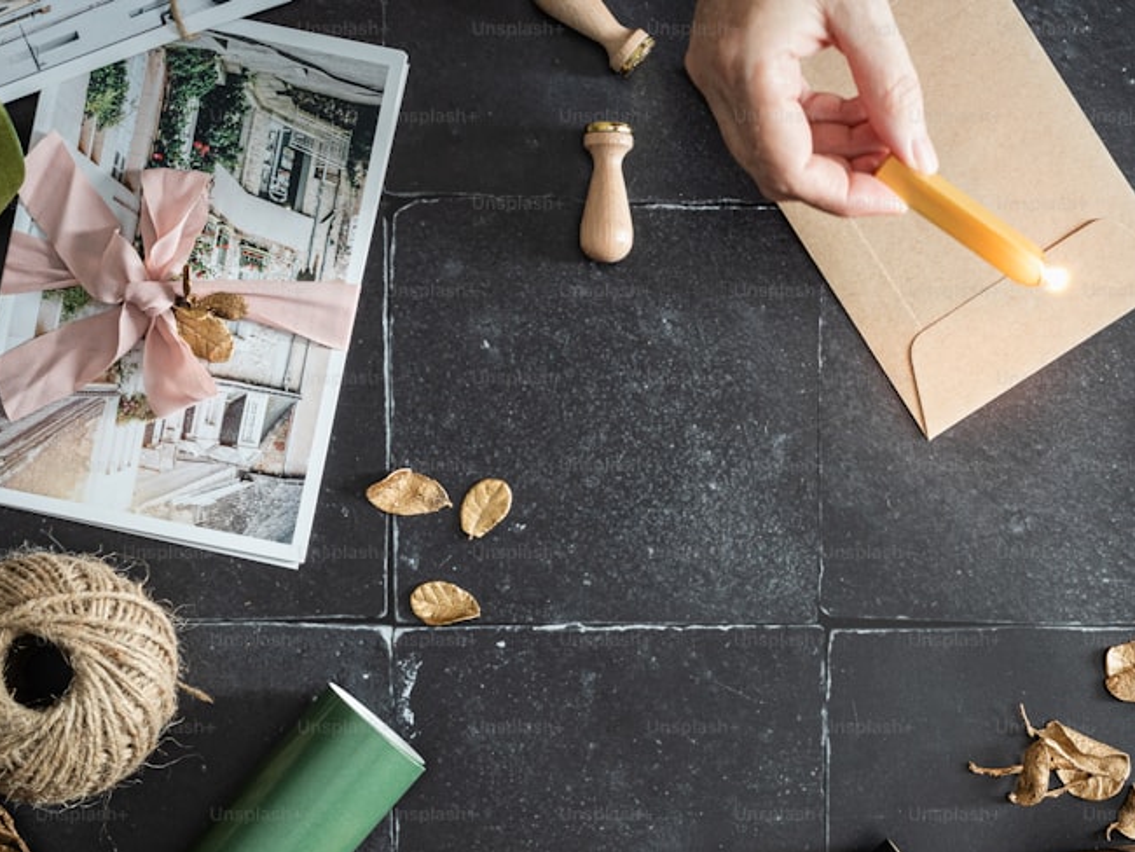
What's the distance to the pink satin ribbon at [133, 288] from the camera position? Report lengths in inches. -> roughly 23.2 in
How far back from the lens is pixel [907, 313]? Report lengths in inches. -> roughly 24.2 in
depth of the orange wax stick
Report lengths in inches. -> roughly 21.7 in
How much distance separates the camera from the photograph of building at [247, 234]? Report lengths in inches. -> roughly 23.8 in
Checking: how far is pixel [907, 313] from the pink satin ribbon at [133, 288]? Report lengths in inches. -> roughly 11.4 in
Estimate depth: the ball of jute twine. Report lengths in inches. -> roughly 21.6 in
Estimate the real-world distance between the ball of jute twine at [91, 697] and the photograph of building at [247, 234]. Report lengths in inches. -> roughly 7.2 in
